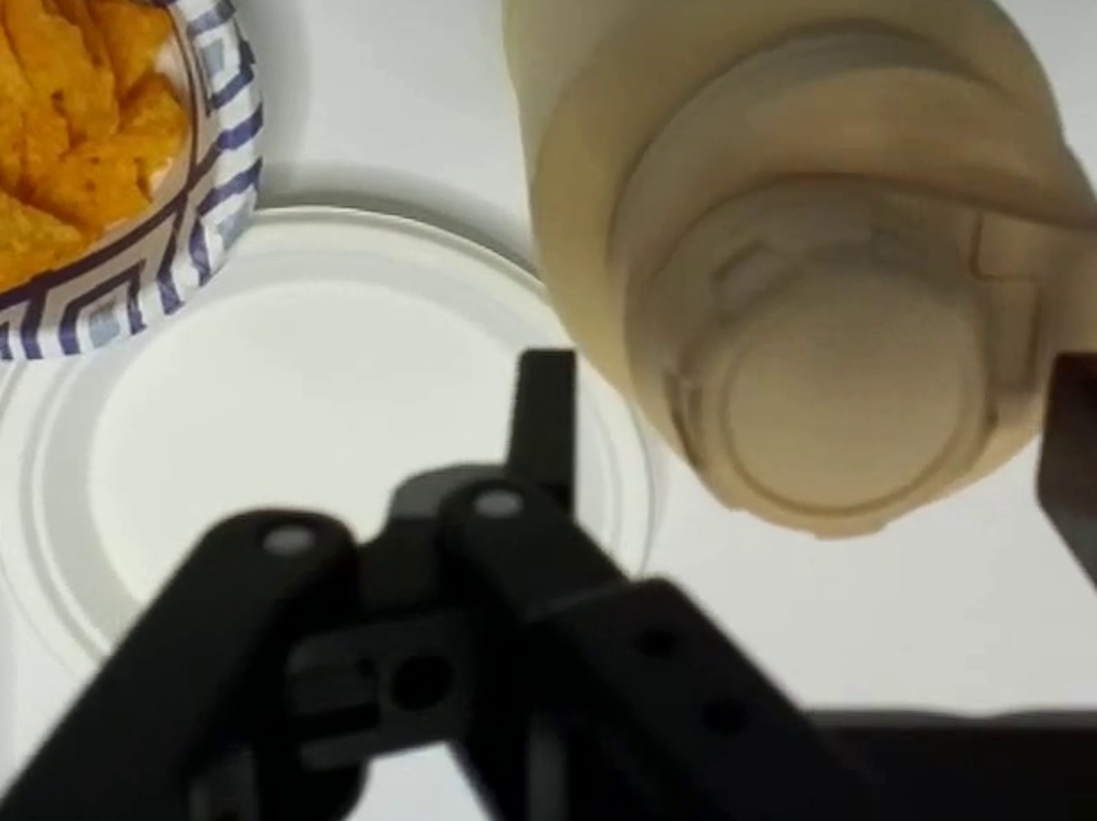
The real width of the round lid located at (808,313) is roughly four centimetres.
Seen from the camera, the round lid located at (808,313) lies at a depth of fifteen centimetres.
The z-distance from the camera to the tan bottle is fifteen centimetres.
